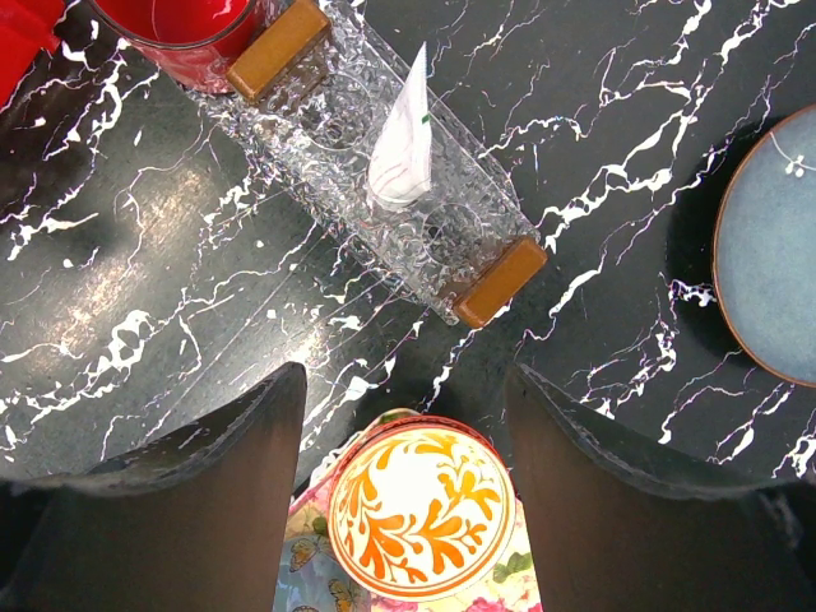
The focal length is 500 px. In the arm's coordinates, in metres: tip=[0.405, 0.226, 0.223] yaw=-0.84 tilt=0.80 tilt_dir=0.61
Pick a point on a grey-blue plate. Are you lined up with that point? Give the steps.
Grey-blue plate: at (766, 226)
Where the gripper would land if it went straight down: (376, 317)
Offset right in the picture ≈ 0.295 m
Offset up in the picture ≈ 0.064 m
Picture right, in the arm's axes = (cos(yaw), sin(yaw)) = (cos(-0.84), sin(-0.84)) = (0.667, -0.745)
Picture up, in the arm's axes = (-sin(yaw), cos(yaw)) = (0.745, 0.667)
Move = offset right · picture right + offset up · picture up = 0.295 · (0.667, -0.745) + 0.064 · (0.745, 0.667) = (0.244, -0.177) m
Target = tip + move = (0.405, 0.226) + (0.244, -0.177) = (0.649, 0.049) m
Length of the move = √(0.244² + (-0.177)²) = 0.301 m
Lined up (within 0.02 m)? 0.301 ≥ 0.02, so no
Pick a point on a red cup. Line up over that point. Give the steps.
Red cup: at (148, 24)
Where the gripper would land if it went straight down: (376, 317)
Offset right in the picture ≈ -0.136 m
Offset up in the picture ≈ 0.182 m
Picture right, in the arm's axes = (cos(yaw), sin(yaw)) = (cos(-0.84), sin(-0.84)) = (0.667, -0.745)
Picture up, in the arm's axes = (-sin(yaw), cos(yaw)) = (0.745, 0.667)
Move = offset right · picture right + offset up · picture up = -0.136 · (0.667, -0.745) + 0.182 · (0.745, 0.667) = (0.045, 0.223) m
Target = tip + move = (0.405, 0.226) + (0.045, 0.223) = (0.450, 0.449) m
Length of the move = √(0.045² + 0.223²) = 0.227 m
Lined up before moving (within 0.02 m)? 0.227 ≥ 0.02, so no
